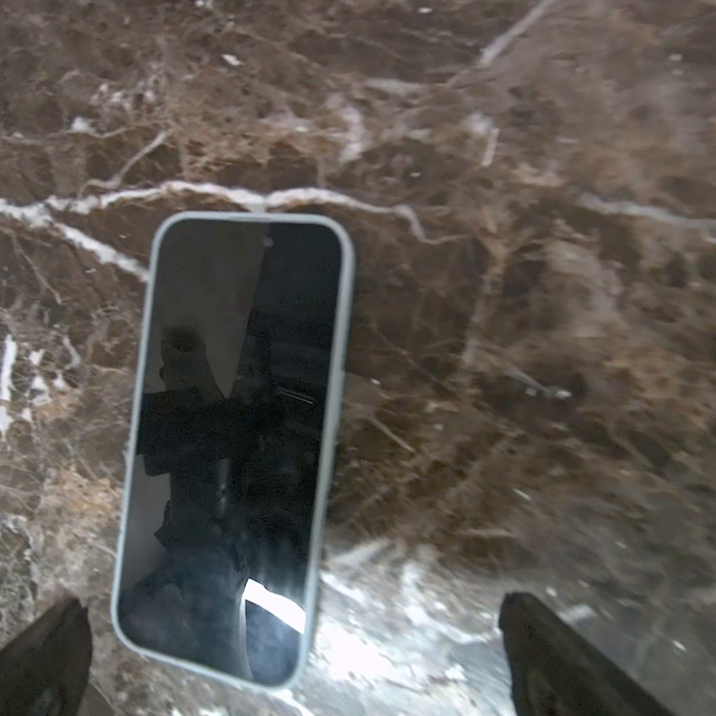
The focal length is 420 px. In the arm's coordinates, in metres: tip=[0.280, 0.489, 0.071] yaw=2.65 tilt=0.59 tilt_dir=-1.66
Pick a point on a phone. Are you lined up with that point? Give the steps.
Phone: at (248, 299)
Spot straight below the gripper: (337, 546)
Gap right in the image: about -0.029 m
Gap up in the image: about 0.080 m
Image right, in the arm's axes = (cos(yaw), sin(yaw)) = (cos(2.65), sin(2.65)) = (-0.882, 0.472)
Image up, in the arm's axes = (-sin(yaw), cos(yaw)) = (-0.472, -0.882)
Move = gap right * image right + gap up * image up = -0.029 * (-0.882, 0.472) + 0.080 * (-0.472, -0.882) = (-0.012, -0.084) m
Goal = tip + move = (0.280, 0.489) + (-0.012, -0.084) = (0.268, 0.405) m
Distance to move = sqrt((-0.012)^2 + (-0.084)^2) = 0.085 m
Lined up (within 0.02 m)? 0.085 >= 0.02, so no
